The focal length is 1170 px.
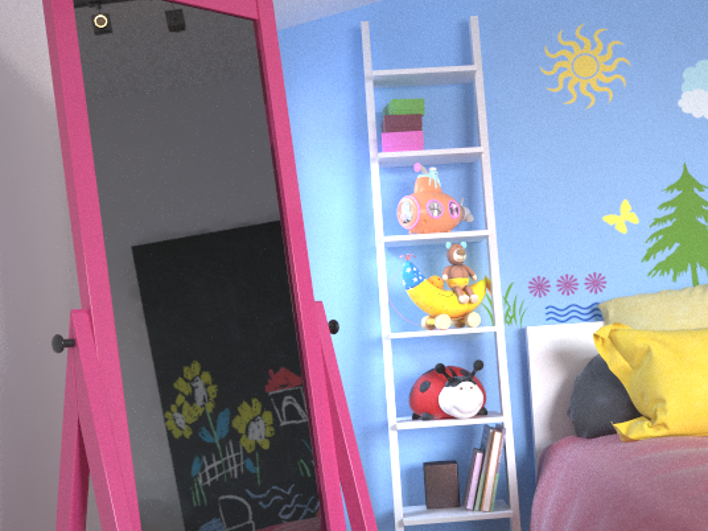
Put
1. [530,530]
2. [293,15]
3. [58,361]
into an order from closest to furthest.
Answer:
[58,361] < [530,530] < [293,15]

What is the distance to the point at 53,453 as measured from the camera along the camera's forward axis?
8.22 feet

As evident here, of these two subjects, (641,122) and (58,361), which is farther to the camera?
(641,122)

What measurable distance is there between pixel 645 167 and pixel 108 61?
95.9 inches

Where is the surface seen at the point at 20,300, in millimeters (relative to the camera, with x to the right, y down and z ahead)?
(-652, 71, 2368)

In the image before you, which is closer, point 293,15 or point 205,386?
point 205,386

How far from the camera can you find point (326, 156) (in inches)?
157

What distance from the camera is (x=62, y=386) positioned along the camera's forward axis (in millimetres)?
2620

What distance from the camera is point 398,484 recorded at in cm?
361

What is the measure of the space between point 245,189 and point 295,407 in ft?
1.32

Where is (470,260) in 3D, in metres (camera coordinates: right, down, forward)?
(0.40, -0.02, 3.96)

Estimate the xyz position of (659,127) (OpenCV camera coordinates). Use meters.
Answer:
(1.05, -0.47, 3.97)

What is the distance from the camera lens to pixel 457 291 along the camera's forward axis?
371cm

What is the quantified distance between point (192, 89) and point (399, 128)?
1.75 meters

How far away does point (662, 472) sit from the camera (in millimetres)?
2678

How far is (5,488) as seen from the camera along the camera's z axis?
2185 mm

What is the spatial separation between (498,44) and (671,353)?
128cm

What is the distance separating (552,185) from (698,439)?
1.16m

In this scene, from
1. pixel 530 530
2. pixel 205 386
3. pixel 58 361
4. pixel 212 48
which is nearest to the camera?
pixel 205 386

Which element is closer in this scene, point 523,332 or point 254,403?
point 254,403

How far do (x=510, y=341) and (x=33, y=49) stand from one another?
1936 millimetres

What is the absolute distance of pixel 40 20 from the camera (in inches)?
106

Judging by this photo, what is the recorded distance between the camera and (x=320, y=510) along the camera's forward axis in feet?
6.95
